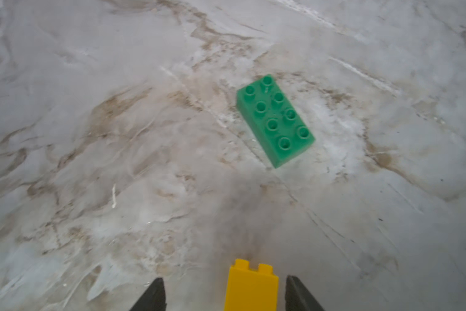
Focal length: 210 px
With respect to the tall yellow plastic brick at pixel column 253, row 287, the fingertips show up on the left side of the frame.
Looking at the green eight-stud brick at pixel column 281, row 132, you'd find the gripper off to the left in this shot.
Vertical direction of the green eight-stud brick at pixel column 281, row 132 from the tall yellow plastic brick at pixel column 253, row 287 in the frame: up
